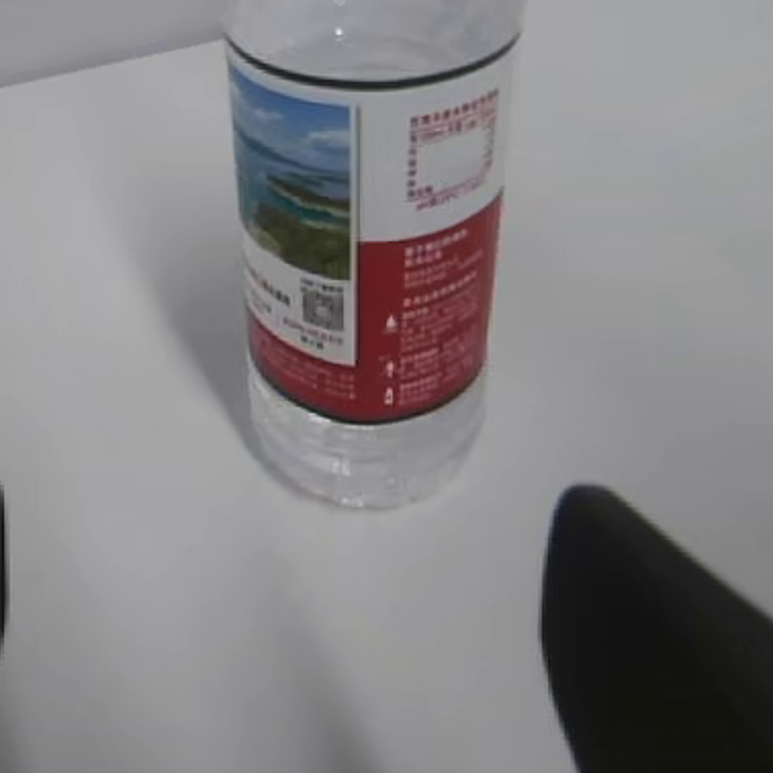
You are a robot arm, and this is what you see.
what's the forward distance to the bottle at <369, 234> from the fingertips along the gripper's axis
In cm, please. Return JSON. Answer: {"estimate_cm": 8.9}
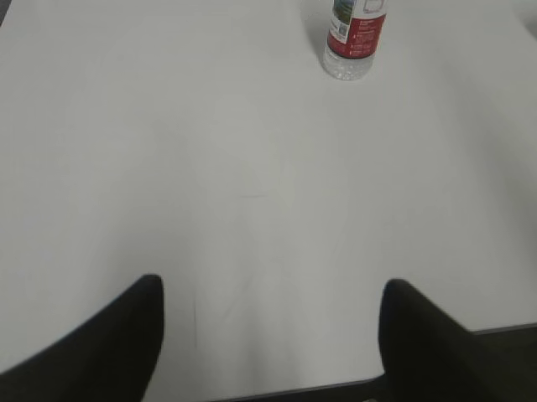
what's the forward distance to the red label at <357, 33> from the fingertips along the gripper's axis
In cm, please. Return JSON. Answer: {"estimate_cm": 38.7}
